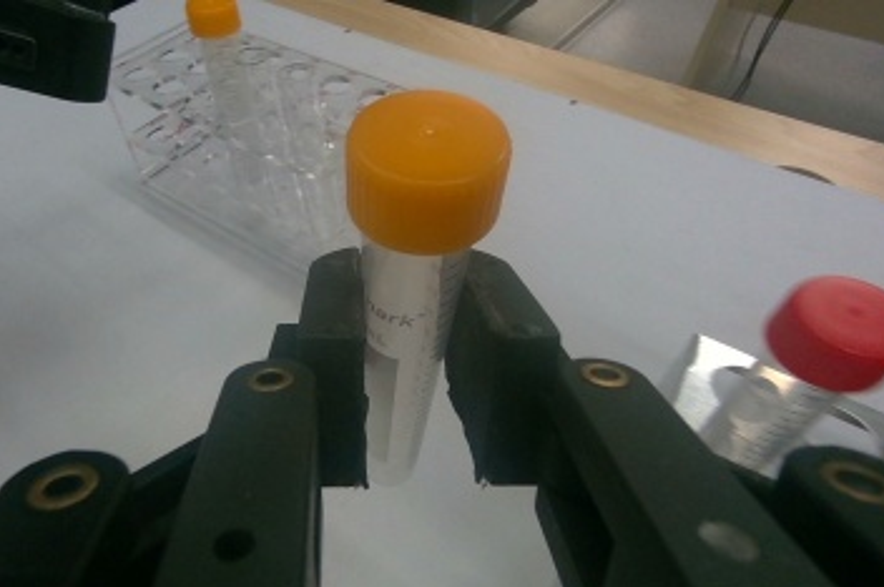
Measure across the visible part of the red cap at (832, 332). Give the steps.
Real span: about 2.2 cm
Opposite edges: (832, 277), (832, 390)
Span in the image = 390 - 277 = 113 px
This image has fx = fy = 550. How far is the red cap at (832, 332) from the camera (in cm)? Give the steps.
Depth = focal length * real span / span in the image = 550 * 2.2 / 113 = 10.7 cm
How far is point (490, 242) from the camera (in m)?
0.300
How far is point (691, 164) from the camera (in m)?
0.337
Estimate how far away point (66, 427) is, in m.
0.235
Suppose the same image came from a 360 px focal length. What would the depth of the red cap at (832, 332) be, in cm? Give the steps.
Depth = focal length * real span / span in the image = 360 * 2.2 / 113 = 7.0 cm
